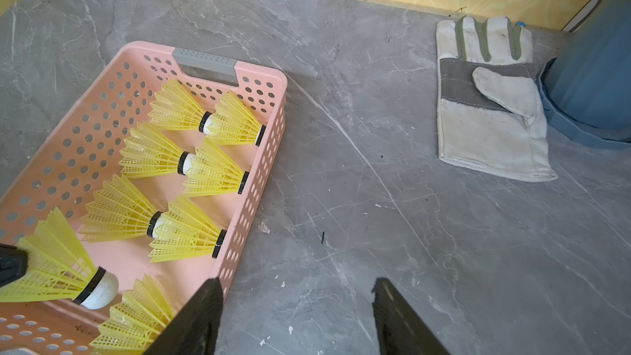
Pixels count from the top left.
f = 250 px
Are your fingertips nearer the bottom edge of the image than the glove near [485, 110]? yes
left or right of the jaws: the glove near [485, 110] right
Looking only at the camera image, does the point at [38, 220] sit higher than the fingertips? yes
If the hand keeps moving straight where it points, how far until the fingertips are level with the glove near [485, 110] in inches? approximately 10.4 in
